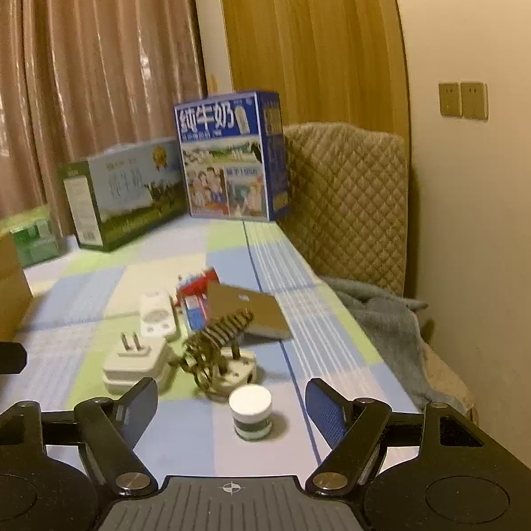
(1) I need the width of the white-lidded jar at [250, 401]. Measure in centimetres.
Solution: About 2.8 cm
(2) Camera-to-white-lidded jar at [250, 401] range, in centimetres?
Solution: About 23.7 cm
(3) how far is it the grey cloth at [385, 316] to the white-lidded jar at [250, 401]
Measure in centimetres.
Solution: About 59.3 cm
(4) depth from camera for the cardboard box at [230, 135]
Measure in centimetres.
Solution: About 63.6 cm
